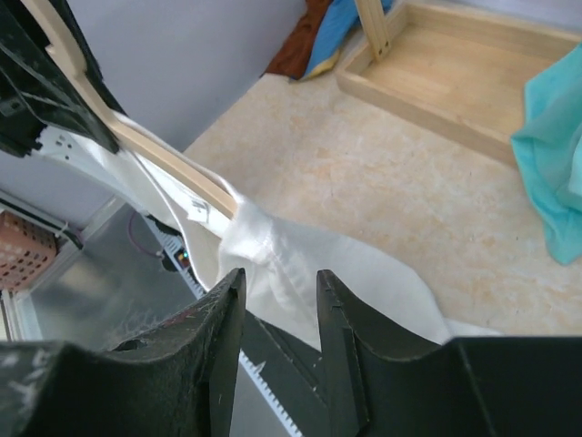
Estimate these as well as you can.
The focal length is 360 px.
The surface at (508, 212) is 0.0cm above the table.
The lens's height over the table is 56.5cm.
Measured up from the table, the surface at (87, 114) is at 45.3cm.
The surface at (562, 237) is 2.3cm above the table.
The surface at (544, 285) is 0.0cm above the table.
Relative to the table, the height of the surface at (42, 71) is 48.1cm.
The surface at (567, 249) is 1.9cm above the table.
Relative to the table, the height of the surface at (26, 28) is 49.9cm.
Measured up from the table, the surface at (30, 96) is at 46.6cm.
